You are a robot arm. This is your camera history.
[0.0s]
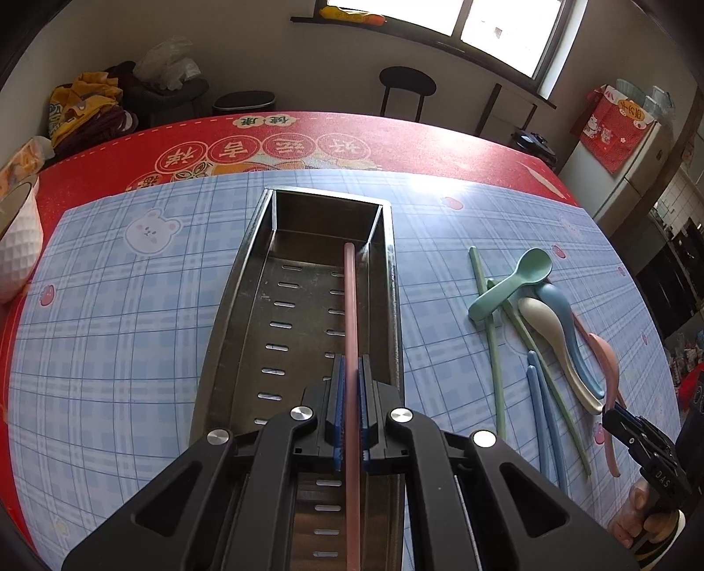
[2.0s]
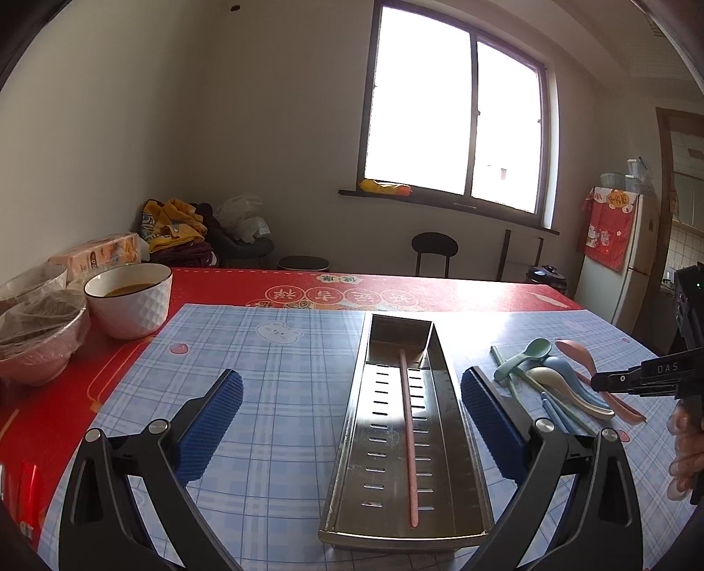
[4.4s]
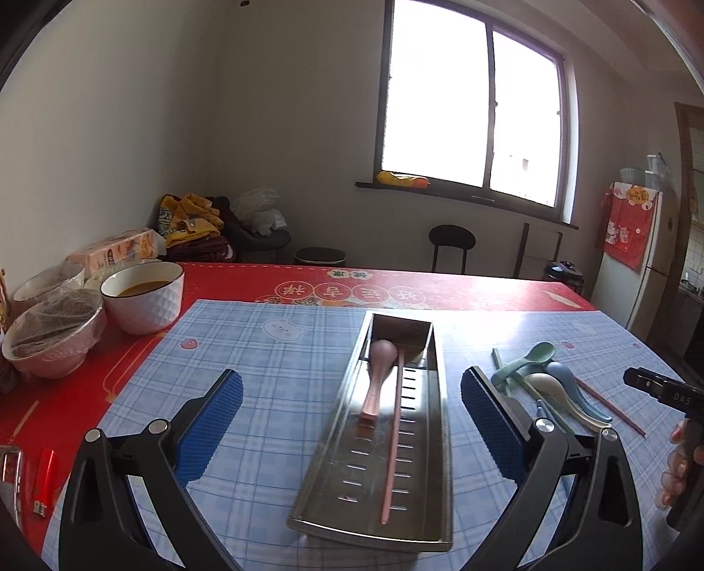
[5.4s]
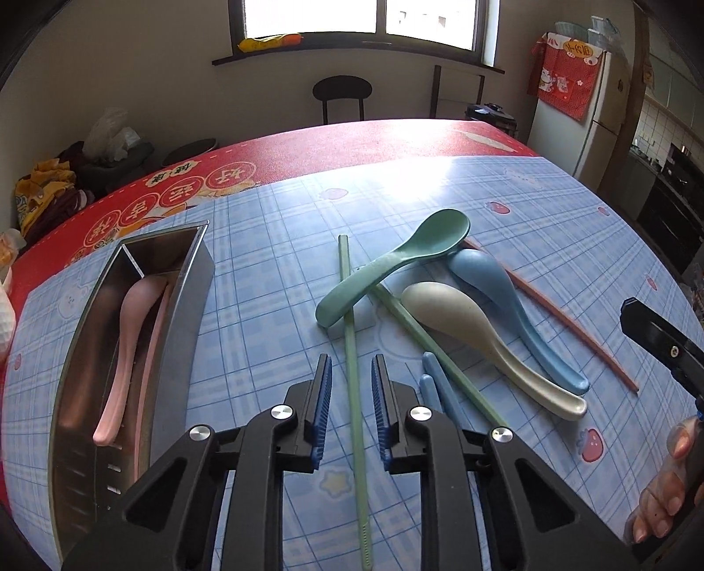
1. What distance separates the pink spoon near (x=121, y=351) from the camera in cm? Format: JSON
{"estimate_cm": 13.7}
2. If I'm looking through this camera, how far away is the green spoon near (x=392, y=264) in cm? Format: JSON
{"estimate_cm": 17.2}
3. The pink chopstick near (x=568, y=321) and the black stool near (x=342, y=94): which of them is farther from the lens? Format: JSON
{"estimate": "black stool"}
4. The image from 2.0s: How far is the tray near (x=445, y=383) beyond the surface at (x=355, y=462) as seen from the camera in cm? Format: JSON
{"estimate_cm": 6.6}
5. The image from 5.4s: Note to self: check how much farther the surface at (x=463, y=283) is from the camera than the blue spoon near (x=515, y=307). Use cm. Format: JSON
{"estimate_cm": 2.8}
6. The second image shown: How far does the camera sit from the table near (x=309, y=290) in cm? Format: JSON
{"estimate_cm": 51.5}
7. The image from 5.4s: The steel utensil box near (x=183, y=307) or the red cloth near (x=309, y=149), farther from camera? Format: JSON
{"estimate": "red cloth"}
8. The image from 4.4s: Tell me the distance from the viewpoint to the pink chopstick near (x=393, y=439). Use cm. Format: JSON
{"estimate_cm": 21.3}
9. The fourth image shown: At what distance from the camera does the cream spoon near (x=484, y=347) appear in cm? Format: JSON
{"estimate_cm": 14.4}
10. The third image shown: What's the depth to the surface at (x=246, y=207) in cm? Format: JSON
{"estimate_cm": 102.4}
